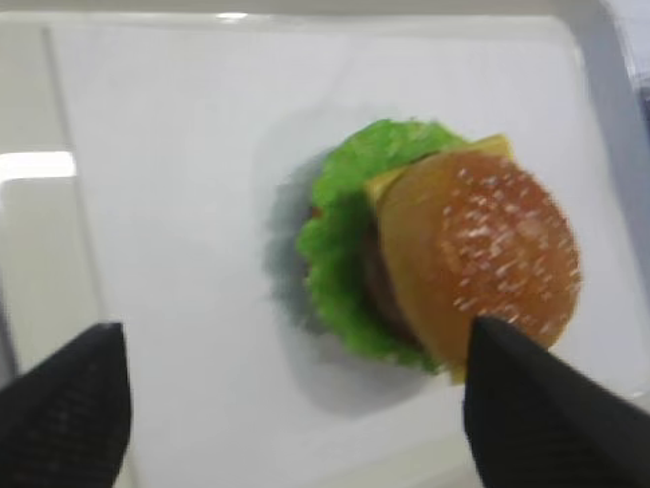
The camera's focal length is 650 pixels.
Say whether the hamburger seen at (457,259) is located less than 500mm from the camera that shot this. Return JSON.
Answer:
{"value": true}
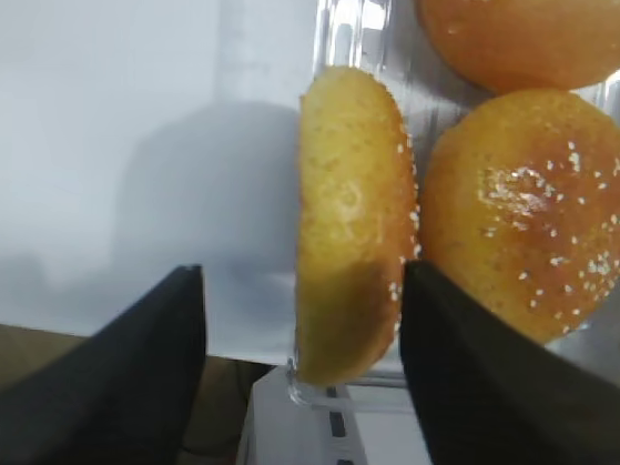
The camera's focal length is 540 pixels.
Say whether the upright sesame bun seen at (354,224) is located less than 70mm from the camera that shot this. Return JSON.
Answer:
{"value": false}
